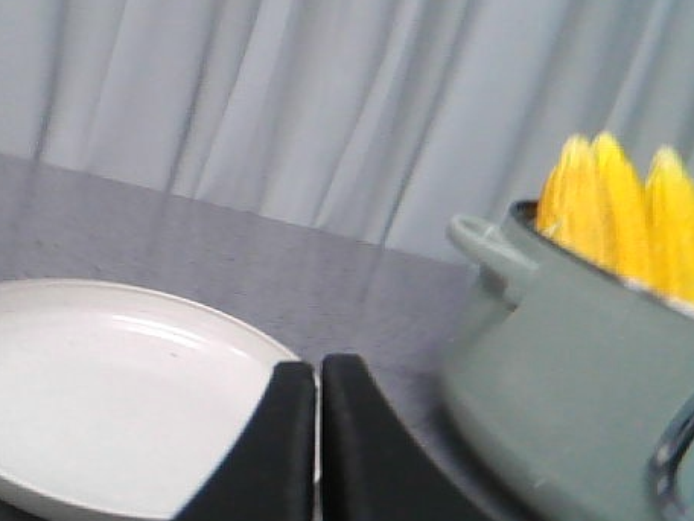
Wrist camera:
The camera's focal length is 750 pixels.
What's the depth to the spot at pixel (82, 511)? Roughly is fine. 266 mm
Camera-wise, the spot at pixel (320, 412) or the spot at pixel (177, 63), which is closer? the spot at pixel (320, 412)
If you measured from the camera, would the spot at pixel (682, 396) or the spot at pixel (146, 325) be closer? the spot at pixel (682, 396)
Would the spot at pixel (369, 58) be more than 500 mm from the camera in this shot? yes
